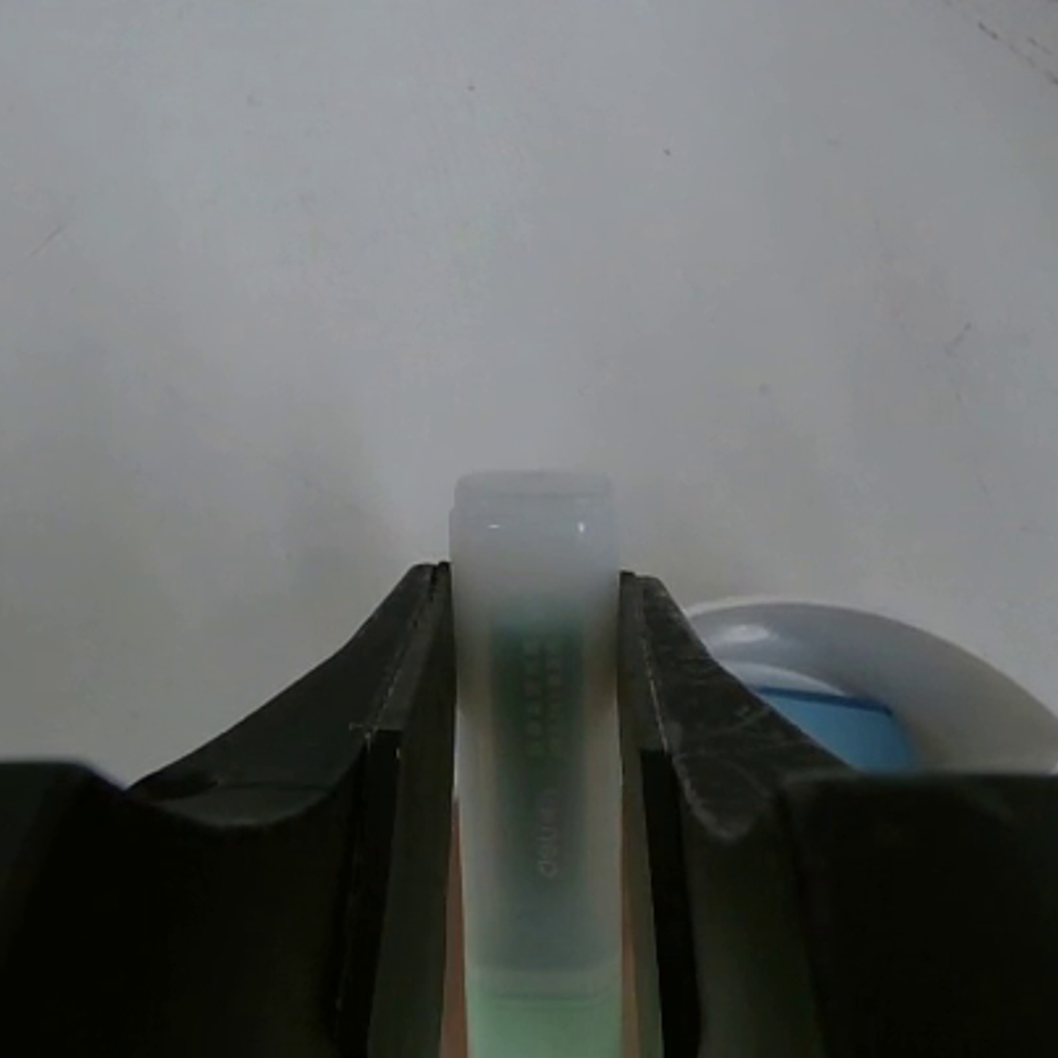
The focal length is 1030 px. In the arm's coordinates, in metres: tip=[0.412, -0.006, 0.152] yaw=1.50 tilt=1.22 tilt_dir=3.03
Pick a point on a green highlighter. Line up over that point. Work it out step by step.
Green highlighter: at (534, 704)
Going straight down, the gripper lands at: (547, 554)
Offset right in the picture ≈ -0.002 m
Offset up in the picture ≈ -0.022 m
Picture right, in the arm's axes = (cos(yaw), sin(yaw)) = (cos(1.50), sin(1.50)) = (0.071, 0.997)
Picture up, in the arm's axes = (-sin(yaw), cos(yaw)) = (-0.997, 0.071)
Move = offset right × picture right + offset up × picture up = -0.002 × (0.071, 0.997) + (-0.022) × (-0.997, 0.071) = (0.022, -0.004) m
New position = tip + move = (0.412, -0.006) + (0.022, -0.004) = (0.434, -0.010) m
Length of the move = √(0.022² + (-0.004)²) = 0.022 m
Already lined up (within 0.02 m)? 0.022 ≥ 0.02, so no
